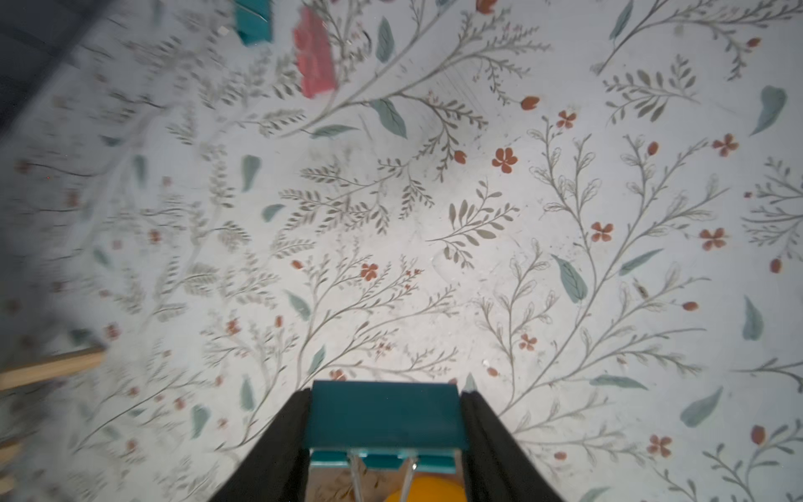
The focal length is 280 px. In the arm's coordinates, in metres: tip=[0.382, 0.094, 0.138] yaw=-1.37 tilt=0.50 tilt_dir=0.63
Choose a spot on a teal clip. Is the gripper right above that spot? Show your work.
Teal clip: at (384, 419)
Spot straight below the gripper: (391, 406)
Offset right in the image ~ -0.001 m
Offset up in the image ~ 0.001 m
Image right, in the arm's axes = (cos(yaw), sin(yaw)) = (cos(-1.37), sin(-1.37)) = (0.199, -0.980)
Image up, in the arm's axes = (-sin(yaw), cos(yaw)) = (0.980, 0.199)
Move = offset right * image right + offset up * image up = -0.001 * (0.199, -0.980) + 0.001 * (0.980, 0.199) = (0.001, 0.001) m
Goal = tip + move = (0.382, 0.094) + (0.001, 0.001) = (0.383, 0.095) m
Length of the move = sqrt(0.001**2 + 0.001**2) = 0.001 m
Lined up (within 0.02 m)? 0.001 < 0.02, so yes
